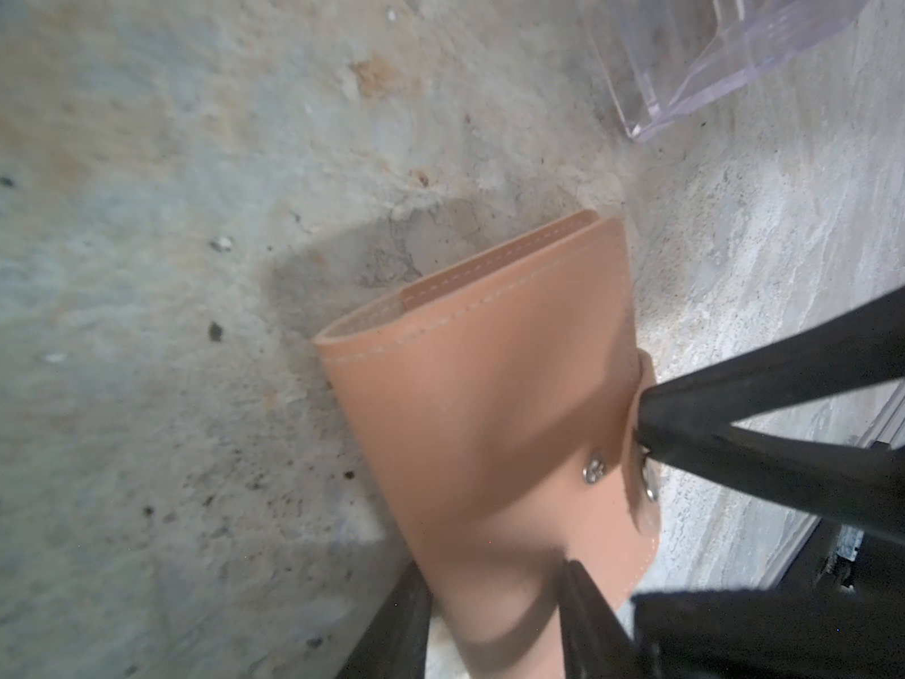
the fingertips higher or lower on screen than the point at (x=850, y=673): higher
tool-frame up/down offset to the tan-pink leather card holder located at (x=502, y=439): up 1.5 in
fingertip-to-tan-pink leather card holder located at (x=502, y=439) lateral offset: right 0.1 in
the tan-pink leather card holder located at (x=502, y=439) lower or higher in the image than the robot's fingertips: higher
